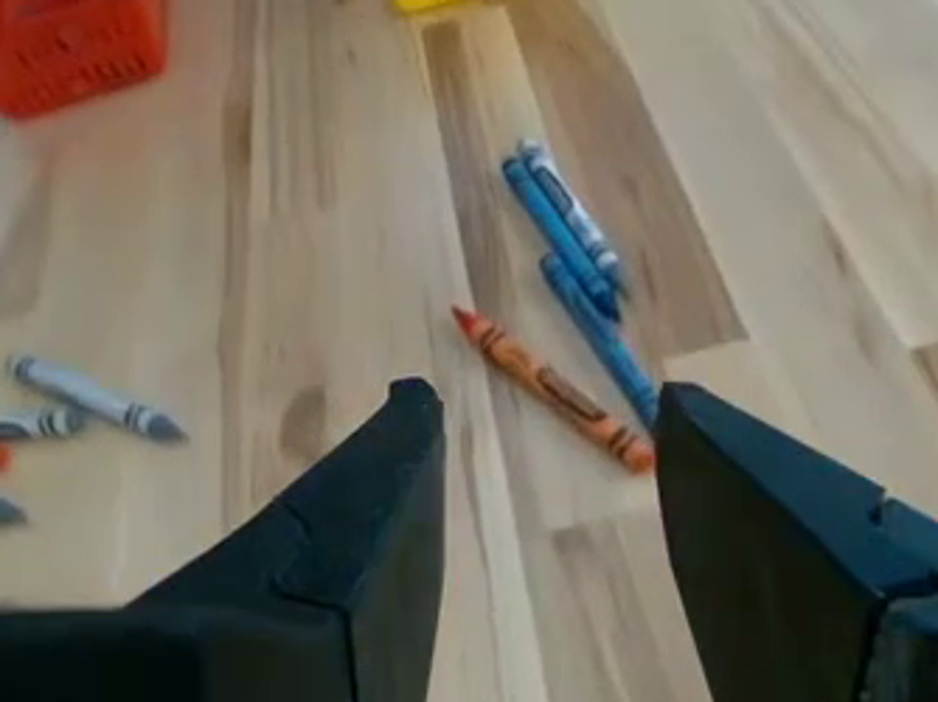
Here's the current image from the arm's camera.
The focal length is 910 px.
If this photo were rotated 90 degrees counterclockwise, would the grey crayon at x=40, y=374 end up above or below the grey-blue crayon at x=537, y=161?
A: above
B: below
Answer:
B
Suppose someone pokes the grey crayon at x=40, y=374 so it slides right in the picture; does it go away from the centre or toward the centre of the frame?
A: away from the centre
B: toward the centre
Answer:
B
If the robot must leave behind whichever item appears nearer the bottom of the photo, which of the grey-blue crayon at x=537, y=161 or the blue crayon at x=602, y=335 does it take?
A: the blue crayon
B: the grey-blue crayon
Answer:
B
